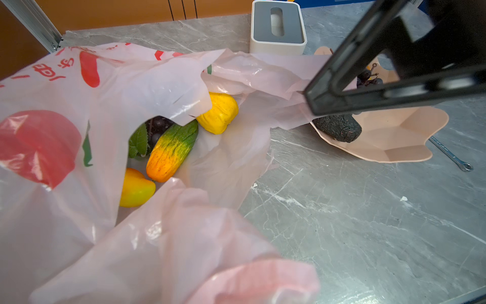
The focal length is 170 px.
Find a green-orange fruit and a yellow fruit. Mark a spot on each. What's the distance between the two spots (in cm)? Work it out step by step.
Green-orange fruit: pixel (173, 148), depth ≈ 25.9 cm
Yellow fruit: pixel (216, 118), depth ≈ 27.8 cm
Offset in the image plane ≈ 7.9 cm
Depth offset = 27.8 - 25.9 = 1.9 cm
Straight-line distance = sqrt(offset in the image plane^2 + depth offset^2) = sqrt(7.9^2 + 1.9^2) = 8.1 cm
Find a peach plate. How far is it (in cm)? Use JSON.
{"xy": [397, 130], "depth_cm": 32.2}
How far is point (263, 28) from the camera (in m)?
0.390
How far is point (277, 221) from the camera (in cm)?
26.3
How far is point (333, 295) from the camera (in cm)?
22.5
